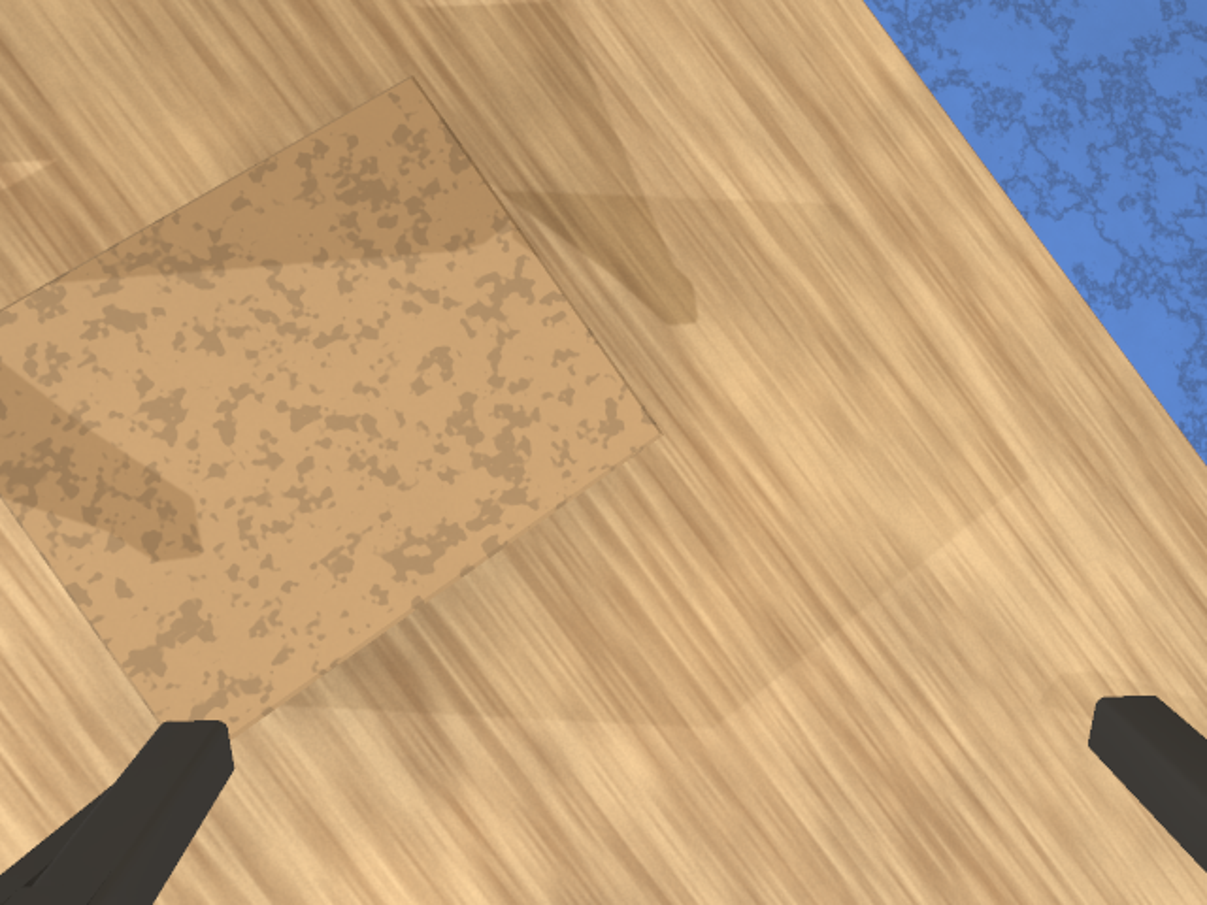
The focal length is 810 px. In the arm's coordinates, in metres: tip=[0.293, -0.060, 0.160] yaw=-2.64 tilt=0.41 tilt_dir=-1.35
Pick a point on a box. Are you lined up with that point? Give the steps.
Box: at (300, 411)
Spot straight below the gripper: (582, 639)
Gap right in the picture ≈ -0.054 m
Gap up in the picture ≈ 0.048 m
Picture right, in the arm's axes = (cos(yaw), sin(yaw)) = (cos(-2.64), sin(-2.64)) = (-0.877, -0.481)
Picture up, in the arm's axes = (-sin(yaw), cos(yaw)) = (0.481, -0.877)
Move = gap right × picture right + gap up × picture up = -0.054 × (-0.877, -0.481) + 0.048 × (0.481, -0.877) = (0.070, -0.016) m
Goal = tip + move = (0.293, -0.060) + (0.070, -0.016) = (0.363, -0.076) m
Distance to move = √(0.070² + (-0.016)²) = 0.072 m
Lined up (within 0.02 m)? 0.072 ≥ 0.02, so no
